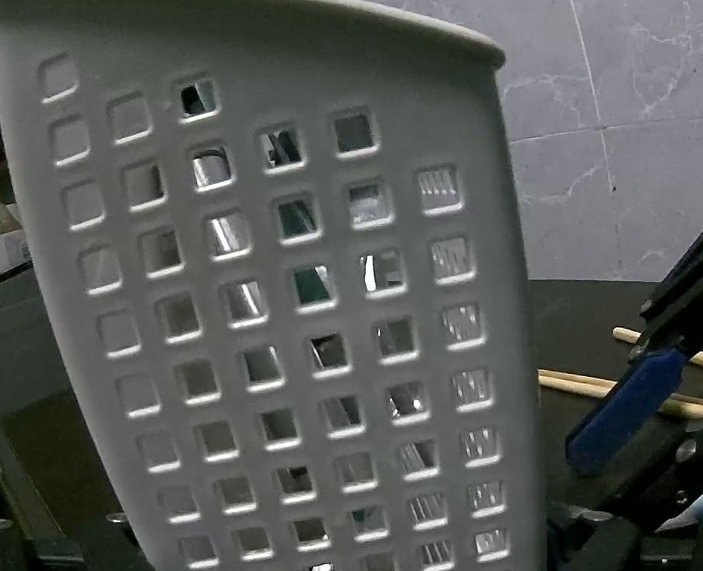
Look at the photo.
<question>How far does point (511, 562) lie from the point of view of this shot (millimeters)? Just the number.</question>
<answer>87</answer>
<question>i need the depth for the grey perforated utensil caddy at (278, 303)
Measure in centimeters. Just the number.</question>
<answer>8.1</answer>
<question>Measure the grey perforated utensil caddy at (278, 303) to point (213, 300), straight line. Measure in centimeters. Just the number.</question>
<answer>1.0</answer>
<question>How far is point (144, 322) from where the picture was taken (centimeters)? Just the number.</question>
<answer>8.1</answer>
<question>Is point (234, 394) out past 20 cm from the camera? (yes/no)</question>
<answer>No.</answer>
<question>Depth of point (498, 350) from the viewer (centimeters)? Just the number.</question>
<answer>8.2</answer>
